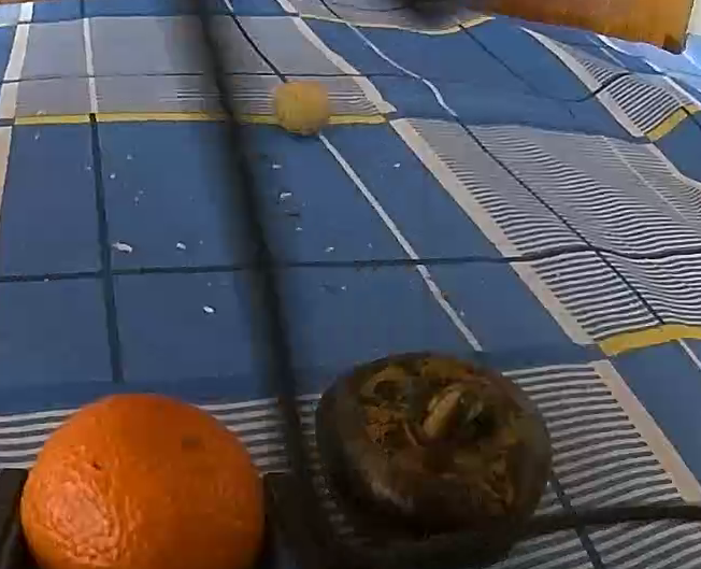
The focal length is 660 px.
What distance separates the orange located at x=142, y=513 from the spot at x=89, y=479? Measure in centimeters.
Looks like 1.0 centimeters.
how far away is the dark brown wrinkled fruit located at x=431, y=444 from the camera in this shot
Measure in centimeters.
Approximately 11.6 centimeters.
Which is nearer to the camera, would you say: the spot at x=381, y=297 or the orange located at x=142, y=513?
The nearer one is the orange located at x=142, y=513.
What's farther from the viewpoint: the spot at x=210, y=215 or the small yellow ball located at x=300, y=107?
It would be the small yellow ball located at x=300, y=107.
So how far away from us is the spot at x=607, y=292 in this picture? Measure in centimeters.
Roughly 21.9 centimeters.
